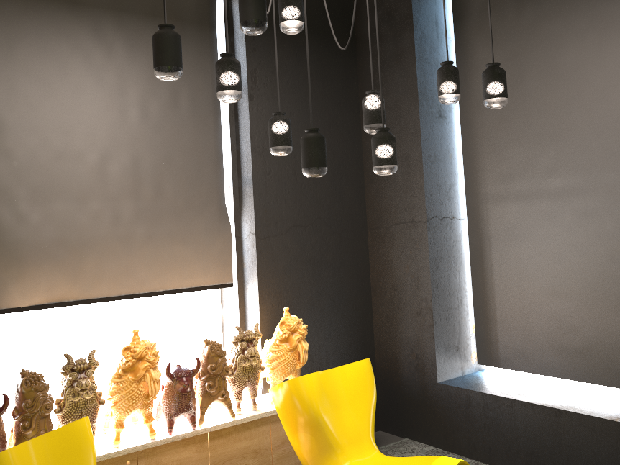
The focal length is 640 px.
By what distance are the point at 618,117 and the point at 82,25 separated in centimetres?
358

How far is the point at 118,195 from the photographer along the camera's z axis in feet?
14.3

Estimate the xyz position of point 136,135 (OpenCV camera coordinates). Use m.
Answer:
(-1.22, -0.68, 4.43)

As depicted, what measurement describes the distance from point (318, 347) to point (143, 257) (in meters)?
1.54

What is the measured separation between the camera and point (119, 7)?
14.4ft

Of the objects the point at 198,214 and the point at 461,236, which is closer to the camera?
the point at 198,214

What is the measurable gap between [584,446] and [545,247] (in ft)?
4.34

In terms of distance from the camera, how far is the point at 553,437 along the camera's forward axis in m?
4.09

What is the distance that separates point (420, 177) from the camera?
16.0 ft

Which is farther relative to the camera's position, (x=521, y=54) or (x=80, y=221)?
(x=521, y=54)

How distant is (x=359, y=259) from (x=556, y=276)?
157cm

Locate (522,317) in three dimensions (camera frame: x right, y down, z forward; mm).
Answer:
(1561, 618, 4714)

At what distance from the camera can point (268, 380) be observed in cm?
440

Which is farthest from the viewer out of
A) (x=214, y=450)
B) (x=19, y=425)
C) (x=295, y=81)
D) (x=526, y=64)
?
(x=295, y=81)

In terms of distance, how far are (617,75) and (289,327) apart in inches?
106

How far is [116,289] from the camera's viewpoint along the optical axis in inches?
171

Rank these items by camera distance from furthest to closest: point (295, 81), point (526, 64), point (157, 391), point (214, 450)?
1. point (295, 81)
2. point (526, 64)
3. point (214, 450)
4. point (157, 391)

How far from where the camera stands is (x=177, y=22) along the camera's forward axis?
4.63 m

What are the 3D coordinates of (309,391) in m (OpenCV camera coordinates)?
(0.00, 0.89, 3.63)

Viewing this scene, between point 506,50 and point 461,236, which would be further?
point 461,236

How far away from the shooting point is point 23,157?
398 cm

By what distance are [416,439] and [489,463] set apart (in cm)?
69

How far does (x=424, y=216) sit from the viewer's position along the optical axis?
4.86m
